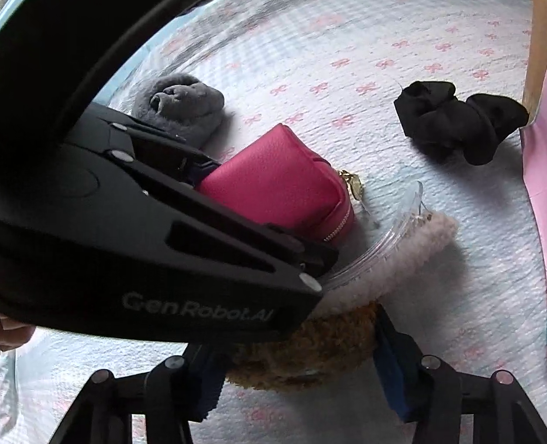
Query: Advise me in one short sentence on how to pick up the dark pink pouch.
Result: Grip it gently by its sides and avoid snagging the zipper.
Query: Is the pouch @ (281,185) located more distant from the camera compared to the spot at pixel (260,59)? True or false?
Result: false
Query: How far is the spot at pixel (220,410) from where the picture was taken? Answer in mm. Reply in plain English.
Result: The depth is 124 mm.
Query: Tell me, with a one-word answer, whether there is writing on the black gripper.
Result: Yes
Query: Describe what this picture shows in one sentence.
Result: A black gripper is holding a fuzzy item with a clear plastic edge over a light patterned cloth, with a dark pink zippered pouch, a black scrunchie and a grey rolled cloth nearby.
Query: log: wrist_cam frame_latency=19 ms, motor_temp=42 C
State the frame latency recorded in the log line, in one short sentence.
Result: The frame latency is 19 ms.
